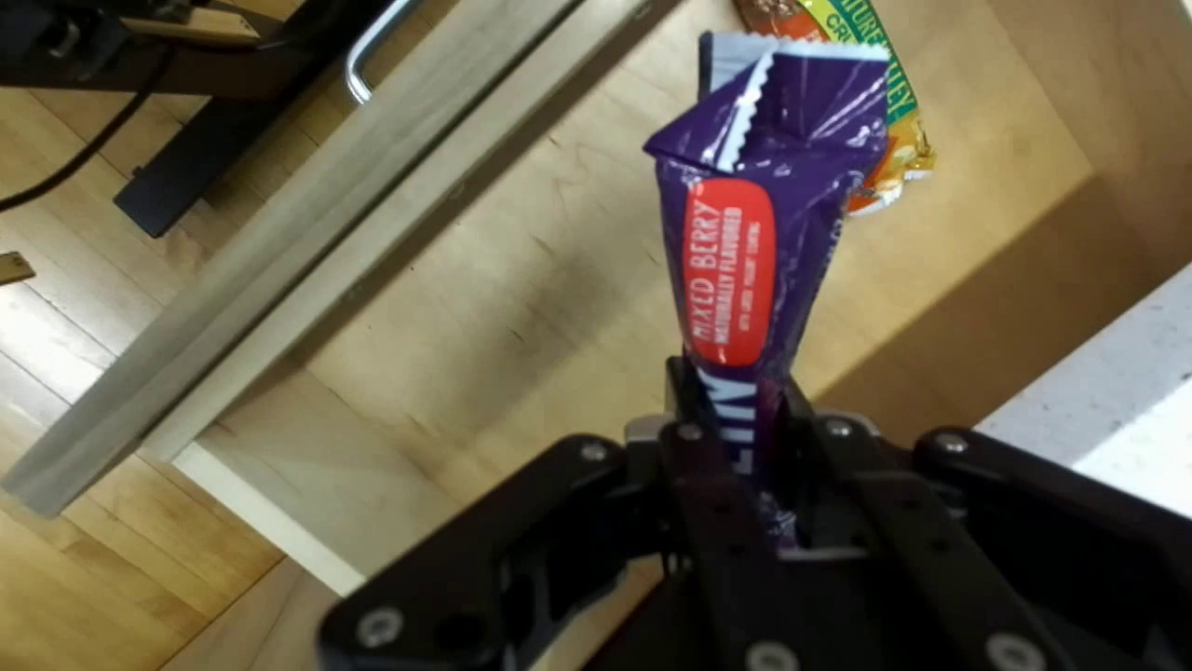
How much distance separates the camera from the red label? As far as I can tell, the red label is 120 mm from the camera.
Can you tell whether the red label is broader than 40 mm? Nope.
